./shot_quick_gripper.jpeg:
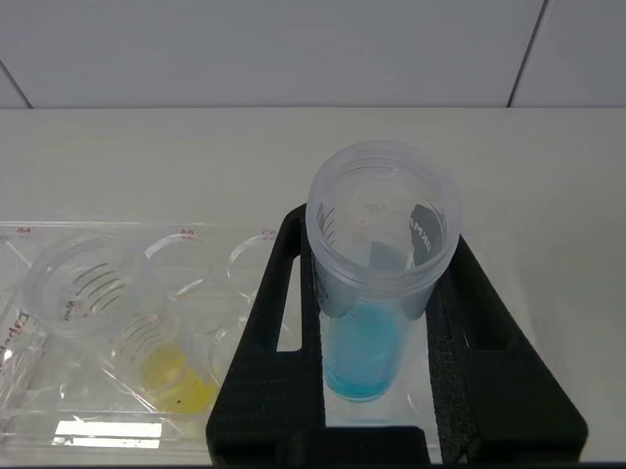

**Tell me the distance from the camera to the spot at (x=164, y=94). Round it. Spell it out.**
Thirty-six centimetres.

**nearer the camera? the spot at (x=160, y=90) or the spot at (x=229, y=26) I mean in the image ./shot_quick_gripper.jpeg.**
The spot at (x=229, y=26).

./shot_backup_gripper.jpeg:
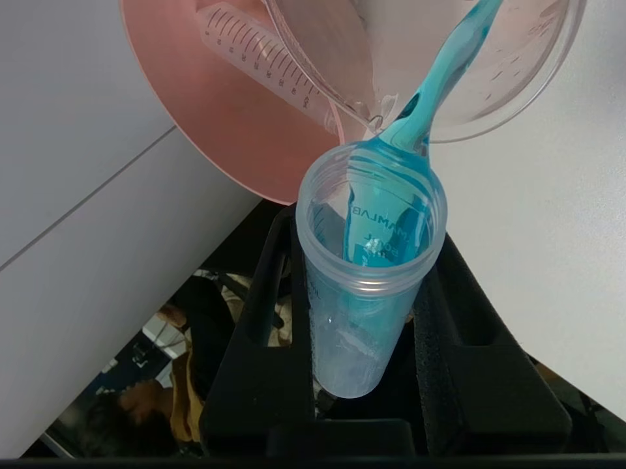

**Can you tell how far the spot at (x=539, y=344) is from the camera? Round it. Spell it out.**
Thirty-six centimetres.

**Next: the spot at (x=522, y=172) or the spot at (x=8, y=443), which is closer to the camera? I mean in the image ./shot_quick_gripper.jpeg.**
The spot at (x=8, y=443).

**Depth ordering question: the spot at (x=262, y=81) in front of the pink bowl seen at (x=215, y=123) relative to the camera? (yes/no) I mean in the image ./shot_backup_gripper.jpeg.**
Yes.

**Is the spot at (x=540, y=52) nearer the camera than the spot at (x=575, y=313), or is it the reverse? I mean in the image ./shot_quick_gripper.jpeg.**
The spot at (x=575, y=313).

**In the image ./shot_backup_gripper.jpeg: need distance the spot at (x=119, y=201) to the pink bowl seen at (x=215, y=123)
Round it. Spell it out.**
Twenty centimetres.

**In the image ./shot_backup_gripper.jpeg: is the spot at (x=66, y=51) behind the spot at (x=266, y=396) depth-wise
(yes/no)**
Yes.

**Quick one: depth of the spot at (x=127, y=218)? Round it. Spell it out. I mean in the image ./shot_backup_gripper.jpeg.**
Forty-six centimetres.

